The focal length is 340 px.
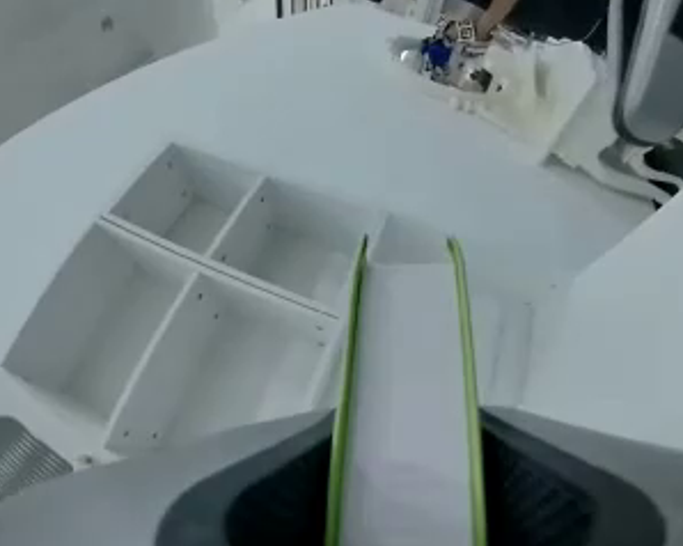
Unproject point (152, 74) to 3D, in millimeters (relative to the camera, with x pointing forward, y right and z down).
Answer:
(1482, -965, -940)

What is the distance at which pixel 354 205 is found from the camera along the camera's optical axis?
0.827m

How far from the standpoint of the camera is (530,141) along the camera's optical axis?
1.317m

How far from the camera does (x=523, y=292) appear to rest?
2.893 feet

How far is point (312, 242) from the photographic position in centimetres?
106.1

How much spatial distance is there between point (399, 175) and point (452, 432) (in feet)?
3.891

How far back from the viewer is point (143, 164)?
0.857 meters

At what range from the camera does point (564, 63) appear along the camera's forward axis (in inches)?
44.98

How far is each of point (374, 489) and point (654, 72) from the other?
16.9 cm

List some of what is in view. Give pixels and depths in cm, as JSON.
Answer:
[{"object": "book", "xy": [411, 338], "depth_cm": 9.8}]

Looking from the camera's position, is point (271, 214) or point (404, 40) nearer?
point (271, 214)

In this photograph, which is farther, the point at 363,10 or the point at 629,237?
the point at 363,10

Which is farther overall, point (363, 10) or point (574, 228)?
point (363, 10)

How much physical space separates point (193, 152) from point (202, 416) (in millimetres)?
685

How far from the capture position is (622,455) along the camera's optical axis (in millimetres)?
58

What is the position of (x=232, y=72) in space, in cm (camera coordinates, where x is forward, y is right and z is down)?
(147.7, -54.3, -92.9)

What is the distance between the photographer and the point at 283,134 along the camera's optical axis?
127.4cm

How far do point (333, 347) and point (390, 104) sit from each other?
45.76 inches
